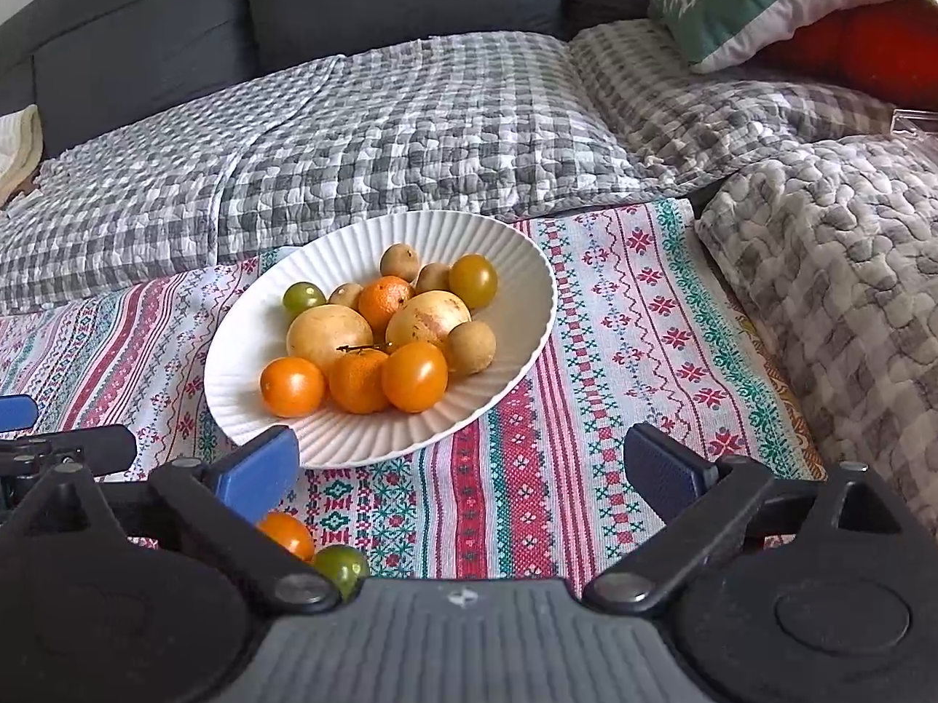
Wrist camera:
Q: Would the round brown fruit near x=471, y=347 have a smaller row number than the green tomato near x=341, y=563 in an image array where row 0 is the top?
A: Yes.
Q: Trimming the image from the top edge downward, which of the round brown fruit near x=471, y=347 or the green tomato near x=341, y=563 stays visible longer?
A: The green tomato.
